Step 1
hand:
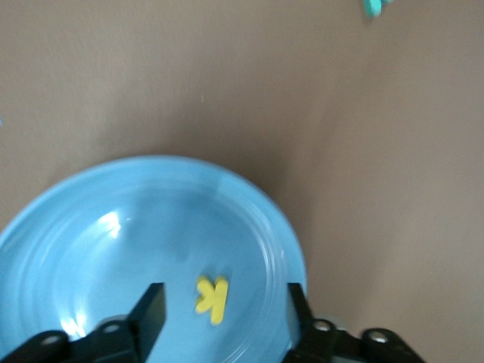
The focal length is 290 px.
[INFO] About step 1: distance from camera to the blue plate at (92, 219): 180 millimeters.
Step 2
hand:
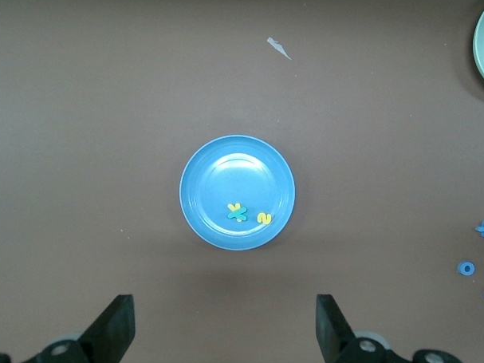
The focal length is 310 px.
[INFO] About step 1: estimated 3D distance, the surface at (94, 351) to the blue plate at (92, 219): 100 millimeters.
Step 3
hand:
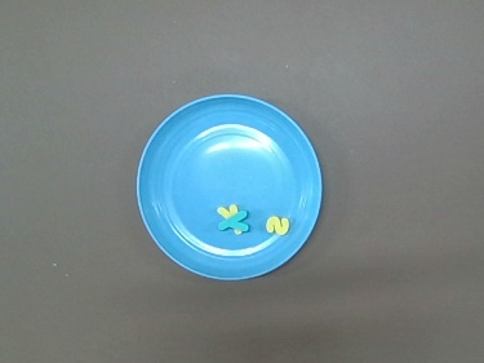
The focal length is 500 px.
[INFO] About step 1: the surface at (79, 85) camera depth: 175 millimeters.
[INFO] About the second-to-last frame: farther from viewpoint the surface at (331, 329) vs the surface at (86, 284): The surface at (86, 284).
